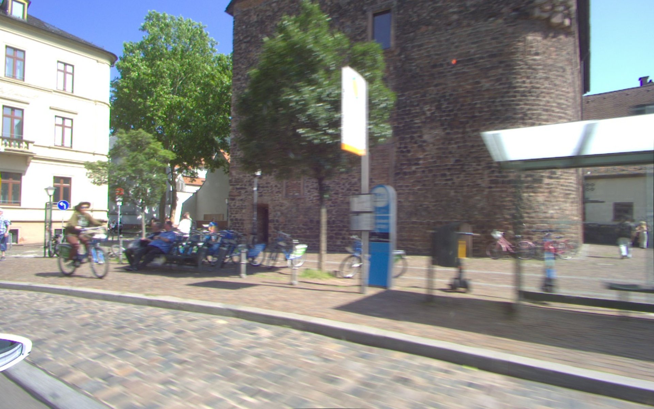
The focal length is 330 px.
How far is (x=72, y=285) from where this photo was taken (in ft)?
21.4

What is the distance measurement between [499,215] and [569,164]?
372 inches

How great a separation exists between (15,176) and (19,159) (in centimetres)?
113

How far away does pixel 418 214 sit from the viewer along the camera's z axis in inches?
607

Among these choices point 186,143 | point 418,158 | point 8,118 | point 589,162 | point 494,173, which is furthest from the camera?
point 186,143

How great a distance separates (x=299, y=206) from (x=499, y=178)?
974 centimetres

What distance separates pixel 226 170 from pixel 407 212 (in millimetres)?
34182

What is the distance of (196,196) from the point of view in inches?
2254

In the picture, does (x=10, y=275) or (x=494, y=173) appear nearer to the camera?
(x=10, y=275)

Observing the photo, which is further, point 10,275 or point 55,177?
point 55,177

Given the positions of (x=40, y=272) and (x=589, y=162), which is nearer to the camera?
(x=589, y=162)

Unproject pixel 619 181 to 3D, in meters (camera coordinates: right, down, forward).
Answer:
(20.81, -1.97, 23.79)

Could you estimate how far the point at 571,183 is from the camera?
14386mm

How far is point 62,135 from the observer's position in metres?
24.1

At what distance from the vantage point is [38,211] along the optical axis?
22.9m

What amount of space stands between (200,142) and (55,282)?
30999 mm

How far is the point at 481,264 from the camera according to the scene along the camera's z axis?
40.2ft

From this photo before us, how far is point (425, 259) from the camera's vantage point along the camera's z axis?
13936 mm

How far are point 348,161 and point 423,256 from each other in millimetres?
7764

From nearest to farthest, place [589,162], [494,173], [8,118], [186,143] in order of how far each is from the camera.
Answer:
[589,162], [494,173], [8,118], [186,143]

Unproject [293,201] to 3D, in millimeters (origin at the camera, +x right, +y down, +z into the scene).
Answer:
(-1875, -508, 18434)

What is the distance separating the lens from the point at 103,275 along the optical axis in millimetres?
7352

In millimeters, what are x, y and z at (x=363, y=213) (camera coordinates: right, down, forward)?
(654, 43, 6115)
